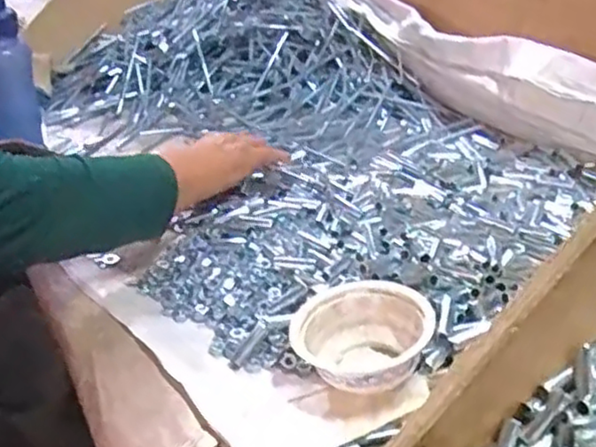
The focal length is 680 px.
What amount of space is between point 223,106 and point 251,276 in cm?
46.3

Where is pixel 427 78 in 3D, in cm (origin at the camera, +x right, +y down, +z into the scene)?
(19.1, -21.4, 102.1)

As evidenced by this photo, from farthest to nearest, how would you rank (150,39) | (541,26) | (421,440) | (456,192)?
1. (150,39)
2. (541,26)
3. (456,192)
4. (421,440)

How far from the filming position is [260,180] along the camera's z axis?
859 millimetres

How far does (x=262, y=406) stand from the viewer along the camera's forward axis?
54.6cm

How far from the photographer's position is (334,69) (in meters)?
1.091

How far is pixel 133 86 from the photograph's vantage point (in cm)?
108.7

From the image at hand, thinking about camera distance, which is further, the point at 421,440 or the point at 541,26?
the point at 541,26

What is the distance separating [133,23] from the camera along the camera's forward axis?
112.1 centimetres

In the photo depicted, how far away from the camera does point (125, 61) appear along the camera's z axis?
109.7 cm

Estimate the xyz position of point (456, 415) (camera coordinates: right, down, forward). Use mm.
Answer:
(102, 124, 449)

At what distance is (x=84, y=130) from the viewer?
1045 mm

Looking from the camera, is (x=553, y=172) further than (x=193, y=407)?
Yes

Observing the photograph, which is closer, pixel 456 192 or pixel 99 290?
pixel 99 290

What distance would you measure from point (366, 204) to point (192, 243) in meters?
0.200

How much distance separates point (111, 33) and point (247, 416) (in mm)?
828

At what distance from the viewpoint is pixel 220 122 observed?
1.008 meters

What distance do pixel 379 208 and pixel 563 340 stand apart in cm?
31.9

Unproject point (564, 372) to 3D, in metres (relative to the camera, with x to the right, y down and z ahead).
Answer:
(0.182, 0.103, 0.480)

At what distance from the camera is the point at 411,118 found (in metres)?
1.030

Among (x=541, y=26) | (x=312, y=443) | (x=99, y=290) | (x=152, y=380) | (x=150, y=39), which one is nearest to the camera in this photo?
(x=312, y=443)

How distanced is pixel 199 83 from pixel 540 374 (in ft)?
2.542

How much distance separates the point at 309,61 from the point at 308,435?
71.2cm
